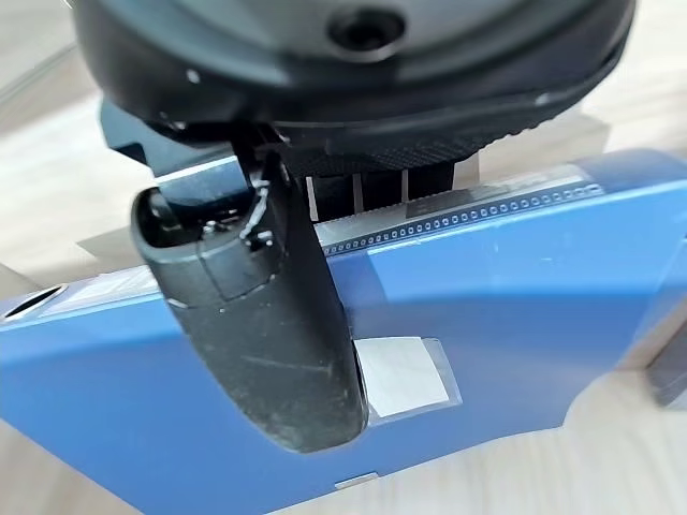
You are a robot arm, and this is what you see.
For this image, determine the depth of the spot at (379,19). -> 40 mm
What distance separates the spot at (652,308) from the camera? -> 109 mm
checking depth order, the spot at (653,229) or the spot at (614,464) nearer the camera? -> the spot at (653,229)
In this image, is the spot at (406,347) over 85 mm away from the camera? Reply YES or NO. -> YES
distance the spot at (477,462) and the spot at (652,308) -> 236 mm
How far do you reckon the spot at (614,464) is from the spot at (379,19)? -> 359 mm
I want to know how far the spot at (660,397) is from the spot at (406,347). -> 273 mm
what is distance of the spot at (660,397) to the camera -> 252 mm
